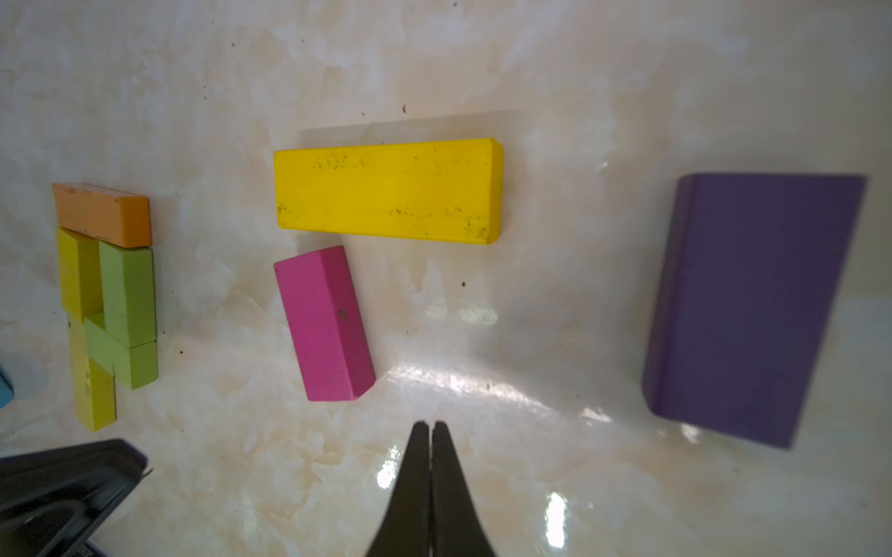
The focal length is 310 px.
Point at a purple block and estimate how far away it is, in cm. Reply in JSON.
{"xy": [753, 304], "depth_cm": 7.5}
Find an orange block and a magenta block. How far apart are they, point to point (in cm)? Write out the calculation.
Orange block: at (101, 212), depth ~ 19.3 cm
Magenta block: at (323, 323), depth ~ 13.2 cm
Offset across the image ~ 16.9 cm
Depth offset = 19.3 - 13.2 = 6.1 cm
Total distance = sqrt(offset across the image**2 + depth offset**2) = sqrt(16.9**2 + 6.1**2) = 18.0 cm
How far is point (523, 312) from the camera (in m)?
0.112
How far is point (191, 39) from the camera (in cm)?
16.3
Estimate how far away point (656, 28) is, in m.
0.087
